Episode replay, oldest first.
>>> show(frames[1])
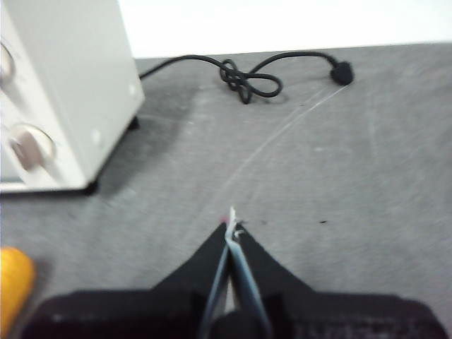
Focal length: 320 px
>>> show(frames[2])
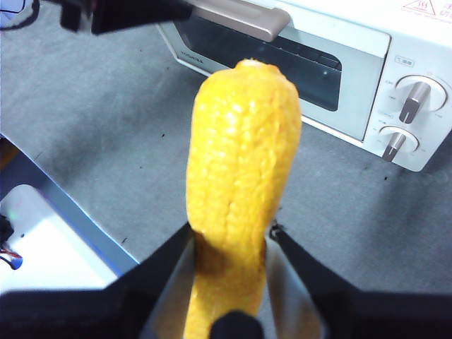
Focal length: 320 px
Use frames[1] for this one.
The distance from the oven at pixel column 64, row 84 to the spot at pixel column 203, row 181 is 16.0 cm.
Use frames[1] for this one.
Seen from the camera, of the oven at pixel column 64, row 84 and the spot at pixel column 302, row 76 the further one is the spot at pixel column 302, row 76.
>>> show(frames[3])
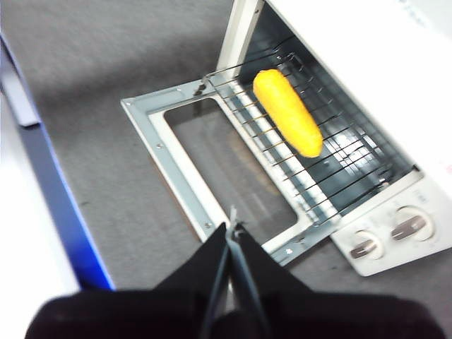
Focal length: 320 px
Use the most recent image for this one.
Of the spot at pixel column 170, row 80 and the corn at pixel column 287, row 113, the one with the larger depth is the spot at pixel column 170, row 80.
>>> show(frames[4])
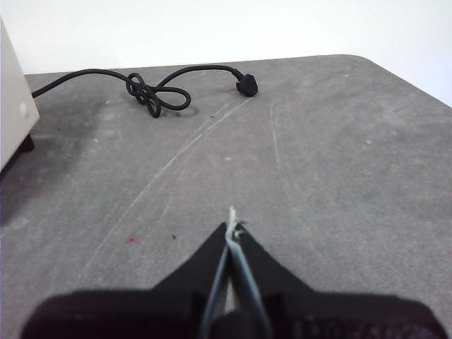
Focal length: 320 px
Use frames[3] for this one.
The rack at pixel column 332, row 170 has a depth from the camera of 46.7 cm.
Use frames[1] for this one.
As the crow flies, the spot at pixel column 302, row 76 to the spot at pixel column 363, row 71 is 10.7 cm.
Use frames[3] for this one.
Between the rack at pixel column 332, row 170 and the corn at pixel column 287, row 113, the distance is 12.3 cm.
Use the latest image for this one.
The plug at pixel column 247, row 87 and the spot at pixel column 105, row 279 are 39.7 cm apart.
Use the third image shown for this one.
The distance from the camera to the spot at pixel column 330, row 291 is 41.9 cm.
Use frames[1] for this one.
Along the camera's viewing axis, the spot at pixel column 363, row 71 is 56.5 cm out.
